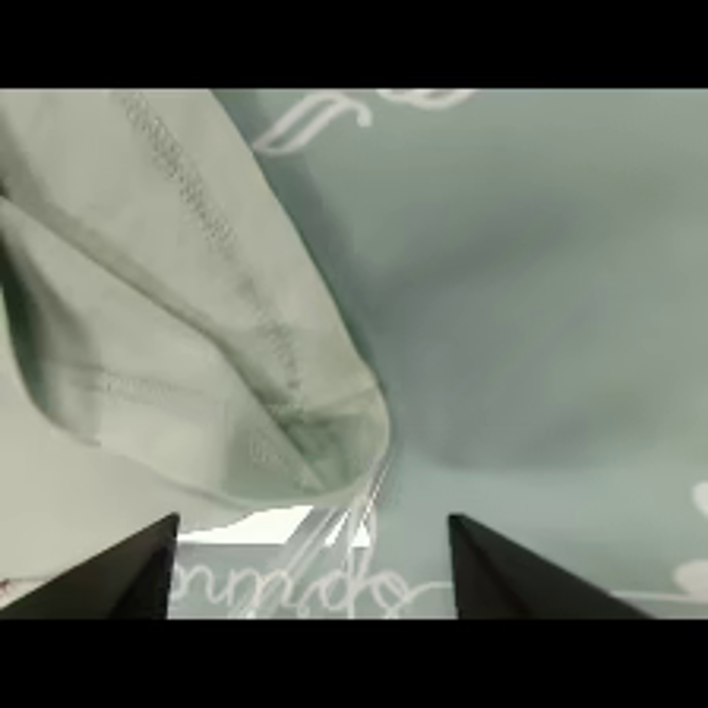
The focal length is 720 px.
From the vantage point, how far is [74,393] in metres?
0.21

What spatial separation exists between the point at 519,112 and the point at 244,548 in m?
0.14

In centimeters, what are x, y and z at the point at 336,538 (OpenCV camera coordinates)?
(0.8, 3.9, 19.7)

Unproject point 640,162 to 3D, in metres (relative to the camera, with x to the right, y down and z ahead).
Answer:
(0.057, -0.039, 0.124)

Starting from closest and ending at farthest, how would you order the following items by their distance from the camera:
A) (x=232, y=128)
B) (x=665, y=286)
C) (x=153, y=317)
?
(x=665, y=286) < (x=232, y=128) < (x=153, y=317)

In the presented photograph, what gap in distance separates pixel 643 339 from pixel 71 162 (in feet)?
0.45

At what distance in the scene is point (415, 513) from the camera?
0.18 meters

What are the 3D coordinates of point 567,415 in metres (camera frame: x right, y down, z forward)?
(0.054, 0.004, 0.151)

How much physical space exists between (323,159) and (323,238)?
0.02 metres

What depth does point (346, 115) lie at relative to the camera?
14.3 cm

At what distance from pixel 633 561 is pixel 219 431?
10.5cm

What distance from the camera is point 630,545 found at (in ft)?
0.52

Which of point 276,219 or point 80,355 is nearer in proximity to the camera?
point 276,219

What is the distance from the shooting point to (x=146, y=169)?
16.9cm

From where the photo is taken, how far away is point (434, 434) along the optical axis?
168 millimetres

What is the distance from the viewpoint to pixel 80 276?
19.3 cm

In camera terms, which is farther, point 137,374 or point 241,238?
point 137,374

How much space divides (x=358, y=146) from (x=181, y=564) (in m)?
0.15

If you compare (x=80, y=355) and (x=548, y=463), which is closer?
(x=548, y=463)

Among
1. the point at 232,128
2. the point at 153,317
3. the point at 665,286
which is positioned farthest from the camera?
the point at 153,317

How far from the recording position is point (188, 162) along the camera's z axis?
0.16 meters

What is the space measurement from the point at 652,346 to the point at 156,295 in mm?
116

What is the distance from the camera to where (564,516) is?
162 mm
